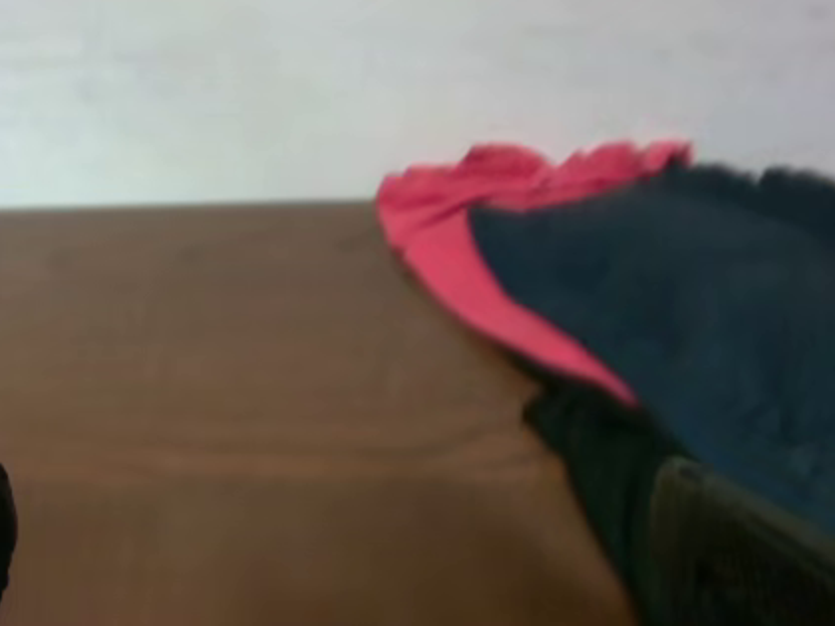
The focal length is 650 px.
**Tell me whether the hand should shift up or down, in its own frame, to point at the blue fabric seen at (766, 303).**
down

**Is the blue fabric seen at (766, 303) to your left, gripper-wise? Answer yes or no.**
No

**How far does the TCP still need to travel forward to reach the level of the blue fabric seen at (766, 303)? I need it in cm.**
25.0

